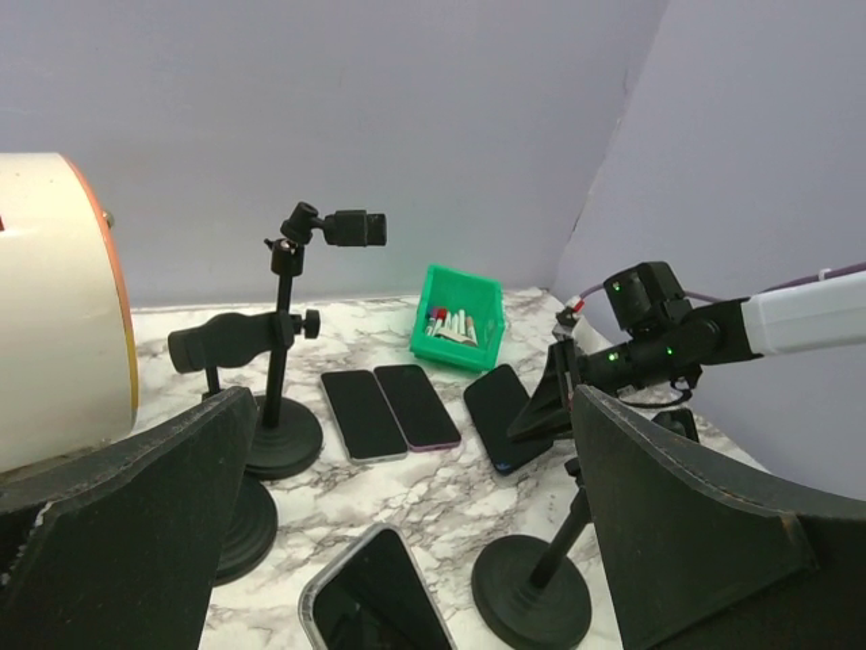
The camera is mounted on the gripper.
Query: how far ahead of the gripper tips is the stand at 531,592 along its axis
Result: 4.2 centimetres
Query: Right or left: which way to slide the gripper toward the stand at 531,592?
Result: right
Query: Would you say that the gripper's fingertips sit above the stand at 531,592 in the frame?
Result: yes
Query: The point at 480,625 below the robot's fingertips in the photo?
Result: yes
